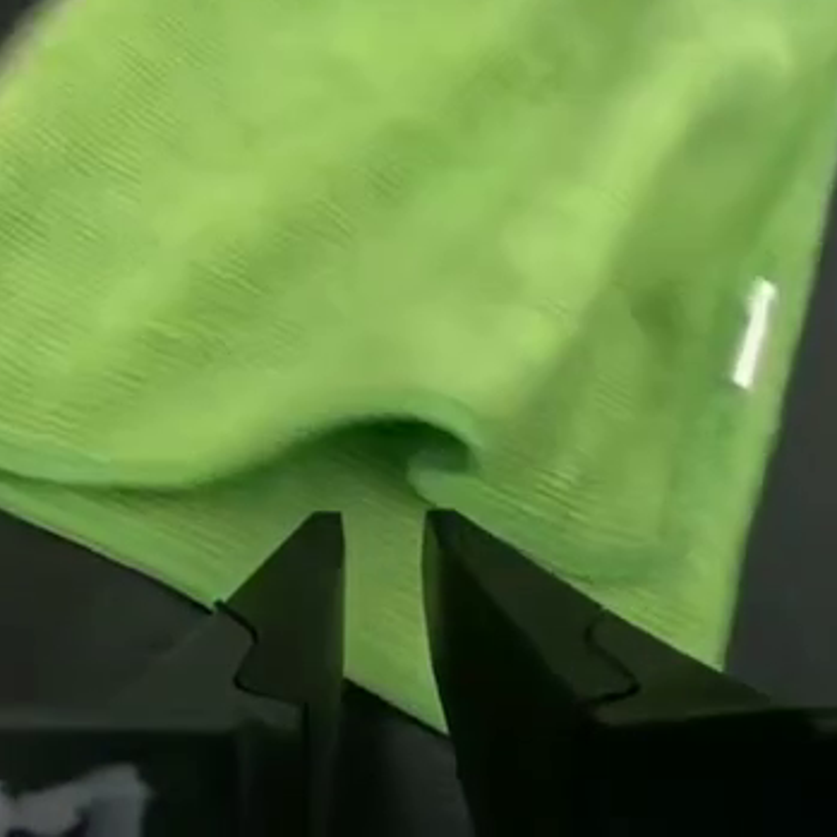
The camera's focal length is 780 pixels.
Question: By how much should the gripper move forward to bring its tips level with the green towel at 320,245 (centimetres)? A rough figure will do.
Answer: Roughly 5 cm ahead of the tips.

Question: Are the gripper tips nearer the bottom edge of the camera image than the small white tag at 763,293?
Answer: Yes.

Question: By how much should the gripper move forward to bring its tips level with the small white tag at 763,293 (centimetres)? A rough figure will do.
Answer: Roughly 6 cm ahead of the tips.

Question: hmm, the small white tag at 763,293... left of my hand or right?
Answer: right

